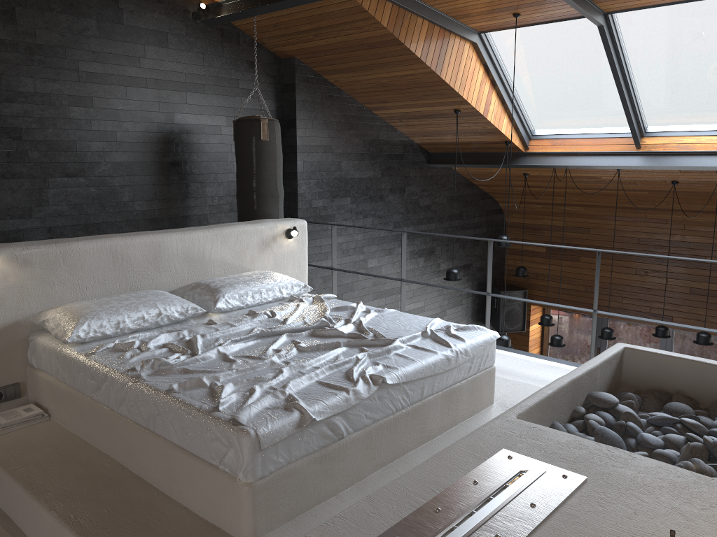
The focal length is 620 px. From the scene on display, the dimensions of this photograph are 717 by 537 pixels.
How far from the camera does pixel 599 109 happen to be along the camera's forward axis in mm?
6734

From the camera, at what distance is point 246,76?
246 inches

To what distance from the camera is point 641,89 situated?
626cm

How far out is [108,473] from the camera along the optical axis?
2775mm

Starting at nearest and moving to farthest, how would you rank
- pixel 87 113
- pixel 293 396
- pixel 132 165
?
1. pixel 293 396
2. pixel 87 113
3. pixel 132 165

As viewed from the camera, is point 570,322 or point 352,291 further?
point 570,322

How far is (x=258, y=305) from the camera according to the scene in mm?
4107

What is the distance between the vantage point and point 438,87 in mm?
6319

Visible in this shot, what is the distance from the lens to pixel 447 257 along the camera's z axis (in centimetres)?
902

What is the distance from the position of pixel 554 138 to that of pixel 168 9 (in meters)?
4.46

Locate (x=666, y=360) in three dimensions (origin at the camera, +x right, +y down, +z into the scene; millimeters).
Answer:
(1607, 488, 3243)

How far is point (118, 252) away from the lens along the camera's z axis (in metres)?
3.84

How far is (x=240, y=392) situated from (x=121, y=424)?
0.68m

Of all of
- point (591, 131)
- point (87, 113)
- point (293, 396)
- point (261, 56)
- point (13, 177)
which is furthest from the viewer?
point (591, 131)

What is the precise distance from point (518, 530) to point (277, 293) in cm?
275

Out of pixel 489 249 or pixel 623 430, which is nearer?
pixel 623 430

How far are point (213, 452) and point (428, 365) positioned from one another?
113 cm

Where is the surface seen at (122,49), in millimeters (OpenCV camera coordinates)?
(-1986, -1839, 5233)

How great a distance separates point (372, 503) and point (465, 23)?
5430 mm

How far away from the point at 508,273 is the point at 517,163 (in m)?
3.11

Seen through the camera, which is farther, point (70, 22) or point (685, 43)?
point (685, 43)

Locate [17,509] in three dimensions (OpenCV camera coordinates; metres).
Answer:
(-1.48, 1.05, 2.70)

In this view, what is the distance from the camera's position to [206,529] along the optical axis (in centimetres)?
235
